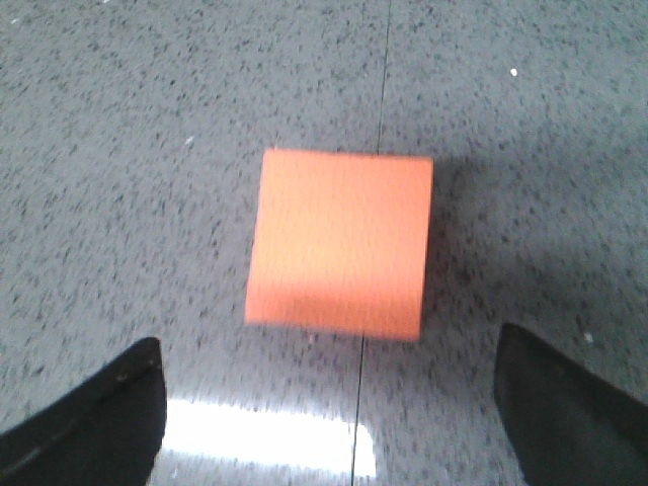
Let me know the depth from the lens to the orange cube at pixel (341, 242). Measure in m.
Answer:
0.172 m.
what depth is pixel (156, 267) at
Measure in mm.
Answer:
243 mm.
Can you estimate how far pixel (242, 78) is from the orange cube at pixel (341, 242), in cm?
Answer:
12.6 cm.
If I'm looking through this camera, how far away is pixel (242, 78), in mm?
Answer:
255 mm.
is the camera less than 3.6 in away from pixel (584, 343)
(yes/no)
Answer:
No.
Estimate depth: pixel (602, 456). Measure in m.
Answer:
0.075 m.
